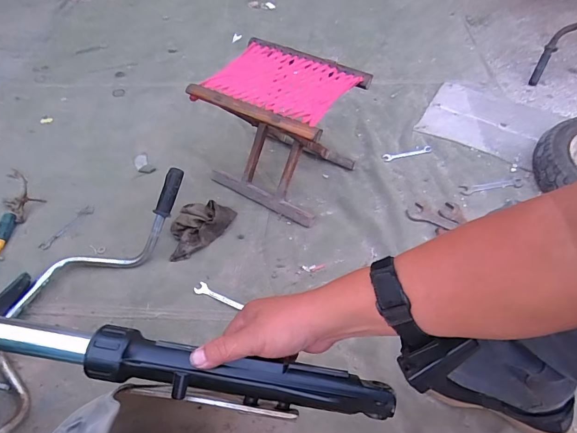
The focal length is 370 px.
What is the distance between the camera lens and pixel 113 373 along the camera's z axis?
0.337 m

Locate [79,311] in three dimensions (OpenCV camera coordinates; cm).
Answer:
(-45.5, 20.7, 78.9)

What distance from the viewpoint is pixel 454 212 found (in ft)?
2.985

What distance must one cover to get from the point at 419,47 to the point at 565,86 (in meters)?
0.472

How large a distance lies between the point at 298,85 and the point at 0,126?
1.044 metres

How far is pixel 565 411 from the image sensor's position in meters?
0.559

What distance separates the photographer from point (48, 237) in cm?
90.8

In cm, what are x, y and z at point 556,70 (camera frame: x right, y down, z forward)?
(84.8, -46.0, 118.3)

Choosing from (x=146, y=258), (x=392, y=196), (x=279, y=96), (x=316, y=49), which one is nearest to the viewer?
(x=279, y=96)

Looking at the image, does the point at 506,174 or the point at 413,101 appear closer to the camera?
the point at 506,174

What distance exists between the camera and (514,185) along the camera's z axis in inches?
37.40

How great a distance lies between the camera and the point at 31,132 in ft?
3.856

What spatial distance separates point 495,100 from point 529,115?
11.1 cm

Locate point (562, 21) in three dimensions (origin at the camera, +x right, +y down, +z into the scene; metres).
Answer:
(0.982, -0.696, 1.341)

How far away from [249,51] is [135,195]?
485 mm

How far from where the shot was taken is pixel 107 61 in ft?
4.700

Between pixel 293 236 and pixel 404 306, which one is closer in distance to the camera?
pixel 404 306

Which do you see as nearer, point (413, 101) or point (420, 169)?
point (420, 169)

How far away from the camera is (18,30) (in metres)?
1.634

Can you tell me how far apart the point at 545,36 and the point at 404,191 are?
2.964 ft

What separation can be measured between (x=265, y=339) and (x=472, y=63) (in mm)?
1297

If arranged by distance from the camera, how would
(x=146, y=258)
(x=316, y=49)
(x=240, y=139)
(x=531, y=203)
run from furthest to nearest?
(x=316, y=49) → (x=240, y=139) → (x=146, y=258) → (x=531, y=203)

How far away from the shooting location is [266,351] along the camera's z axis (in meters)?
0.334
